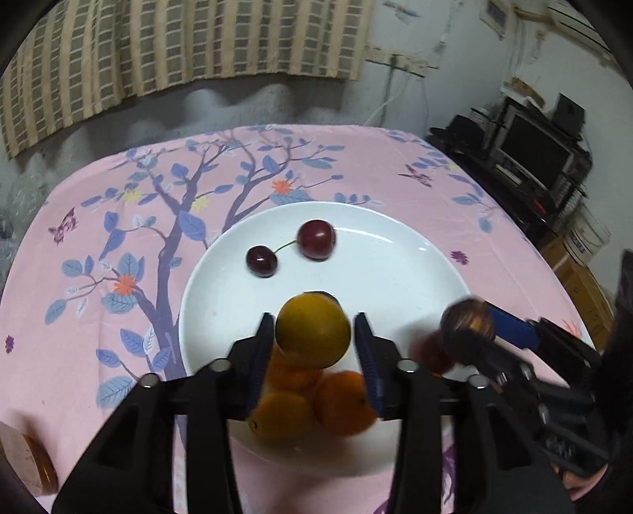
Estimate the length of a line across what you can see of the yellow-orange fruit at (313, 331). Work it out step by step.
Real size: about 3.9 cm
Edges: (313, 291), (313, 369)
Apparent size = 369 - 291 = 78 px
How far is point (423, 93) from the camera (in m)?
0.869
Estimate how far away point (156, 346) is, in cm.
16.5
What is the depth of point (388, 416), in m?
0.064
